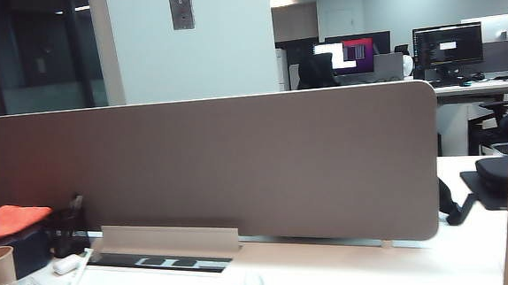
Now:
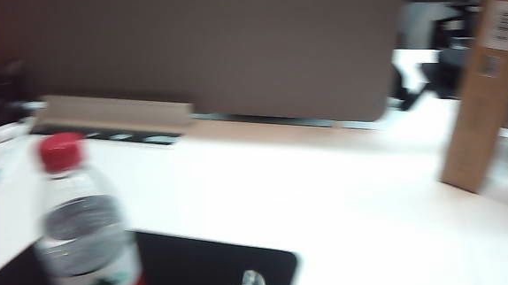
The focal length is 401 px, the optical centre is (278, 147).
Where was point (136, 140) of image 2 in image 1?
[187, 267]
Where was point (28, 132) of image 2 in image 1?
[87, 262]
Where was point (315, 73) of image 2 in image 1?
[358, 194]
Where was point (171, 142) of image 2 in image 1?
[221, 268]
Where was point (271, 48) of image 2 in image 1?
[313, 173]
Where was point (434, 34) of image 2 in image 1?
[471, 132]
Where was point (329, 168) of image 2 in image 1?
out of view
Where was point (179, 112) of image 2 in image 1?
[229, 238]
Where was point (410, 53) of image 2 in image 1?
[451, 161]
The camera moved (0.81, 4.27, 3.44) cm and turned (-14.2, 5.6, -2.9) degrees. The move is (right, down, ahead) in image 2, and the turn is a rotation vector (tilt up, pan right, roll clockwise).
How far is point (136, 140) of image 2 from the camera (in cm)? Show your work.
Same point in image 1: (187, 267)
Lens distortion: small
Corrected for the turn = (187, 267) rotated by (14.2, -5.6, 2.9) degrees = (146, 160)
Shift in y = 160 - 140 = 20 px
Pixels from centre = 160 - 147 = 13 px
Depth = (focal length * move down - pixels from centre * move ahead) / shift = (401 * 4.27 - 13 * 3.44) / 20 = (1712.27 - 44.72) / 20 = 1667.55 / 20 = 83.4 cm
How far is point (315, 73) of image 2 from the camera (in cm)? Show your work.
Same point in image 1: (358, 194)
Lens distortion: small
Corrected for the turn = (358, 194) rotated by (14.2, -5.6, 2.9) degrees = (318, 97)
Shift in y = 97 - 73 = 24 px
Pixels from centre = 97 - 147 = -50 px
Depth = (focal length * move down - pixels from centre * move ahead) / shift = (401 * 4.27 - (-50) * 3.44) / 24 = (1712.27 - (-172)) / 24 = 1884.27 / 24 = 78.5 cm
